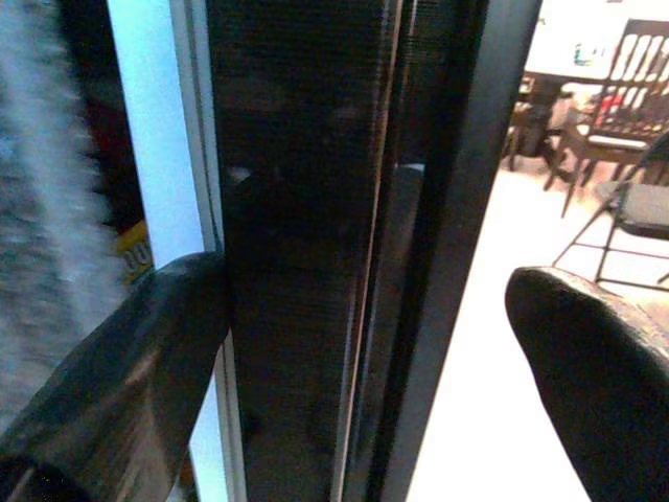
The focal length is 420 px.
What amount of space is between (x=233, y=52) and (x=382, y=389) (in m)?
0.083

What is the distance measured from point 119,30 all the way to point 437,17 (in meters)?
0.055

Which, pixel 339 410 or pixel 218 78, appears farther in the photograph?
pixel 339 410

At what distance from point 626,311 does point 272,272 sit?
0.210ft

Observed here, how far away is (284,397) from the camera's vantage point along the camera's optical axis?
0.337ft

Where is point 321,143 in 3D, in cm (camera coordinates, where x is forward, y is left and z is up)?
(7.2, 0.2, 1.8)

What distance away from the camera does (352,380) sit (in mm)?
100

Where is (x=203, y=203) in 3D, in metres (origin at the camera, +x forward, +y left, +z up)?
(0.087, 0.027, 0.009)

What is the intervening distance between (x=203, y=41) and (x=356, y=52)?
0.026 meters

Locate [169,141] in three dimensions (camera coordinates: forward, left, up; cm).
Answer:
(8.1, 3.2, 2.0)

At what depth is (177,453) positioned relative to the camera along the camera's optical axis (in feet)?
0.224

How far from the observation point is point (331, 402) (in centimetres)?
10.3

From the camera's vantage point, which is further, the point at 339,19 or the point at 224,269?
the point at 224,269

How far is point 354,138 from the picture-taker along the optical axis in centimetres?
7.1

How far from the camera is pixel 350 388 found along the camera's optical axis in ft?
0.332

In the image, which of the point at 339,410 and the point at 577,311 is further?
the point at 339,410

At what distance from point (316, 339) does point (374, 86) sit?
0.054 metres

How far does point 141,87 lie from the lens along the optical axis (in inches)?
3.05

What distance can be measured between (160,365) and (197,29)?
0.055 metres

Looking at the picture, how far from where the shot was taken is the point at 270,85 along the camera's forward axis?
70 mm

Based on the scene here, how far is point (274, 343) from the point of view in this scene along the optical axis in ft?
0.310
